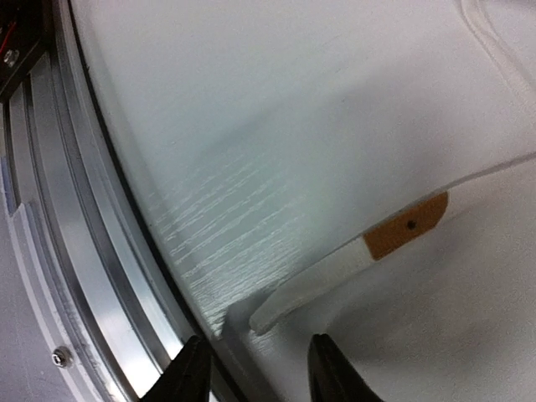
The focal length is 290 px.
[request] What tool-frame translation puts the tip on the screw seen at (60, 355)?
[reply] It needs 10.5 centimetres to the left, 3.4 centimetres down and 0.4 centimetres forward.
